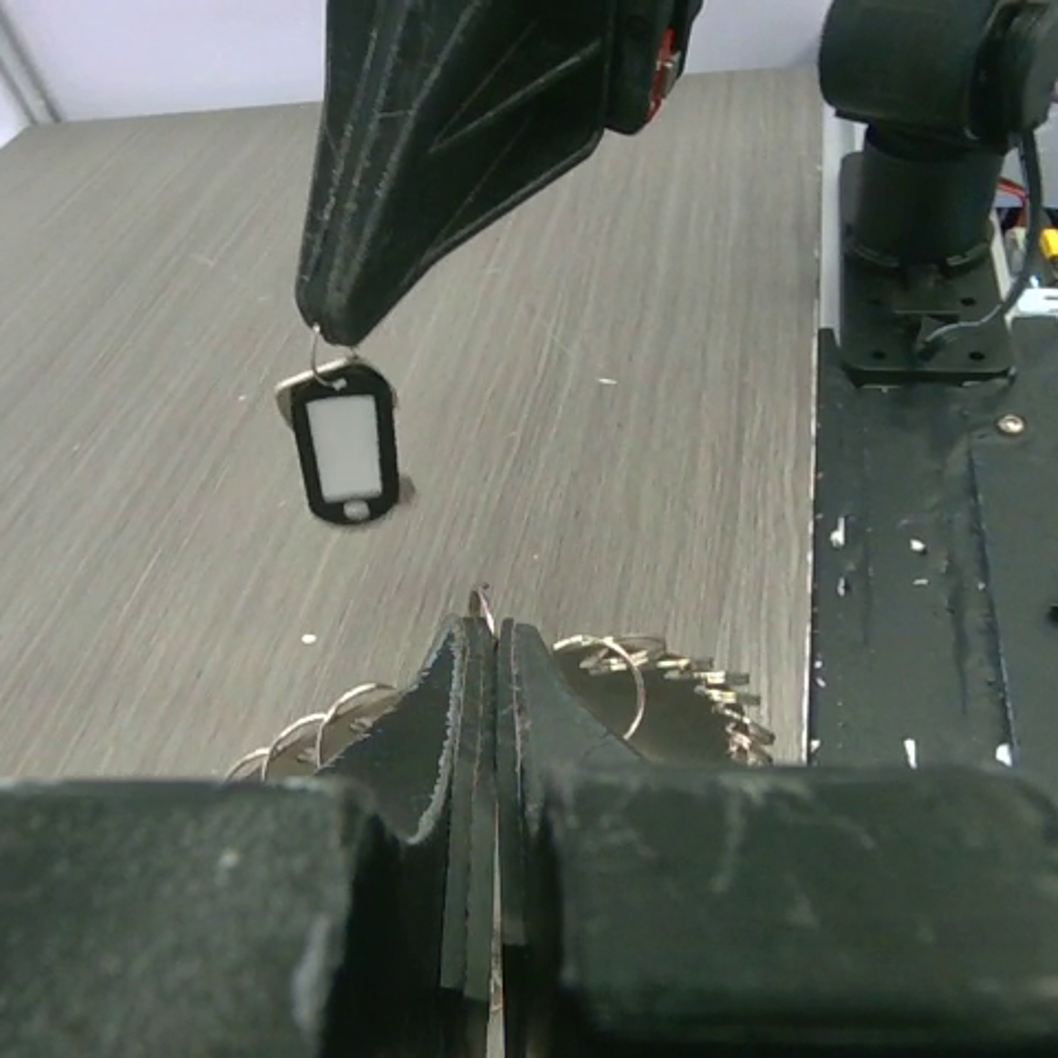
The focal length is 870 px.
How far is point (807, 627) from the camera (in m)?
0.31
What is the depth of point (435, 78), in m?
0.15
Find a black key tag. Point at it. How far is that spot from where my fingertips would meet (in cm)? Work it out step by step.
Where the fingertips would meet: at (493, 640), depth ≈ 14.9 cm
Black key tag: at (338, 406), depth ≈ 17.7 cm
Forward = object depth - fingertip depth = 17.7 - 14.9 = 2.8 cm
Right of the fingertips ≈ -3.2 cm
Down from the fingertips ≈ -4.4 cm
Distance = sqrt(forward^2 + right^2 + down^2) = sqrt(2.8^2 + (-3.2)^2 + (-4.4)^2) = 6.1 cm
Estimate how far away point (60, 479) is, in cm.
43.8
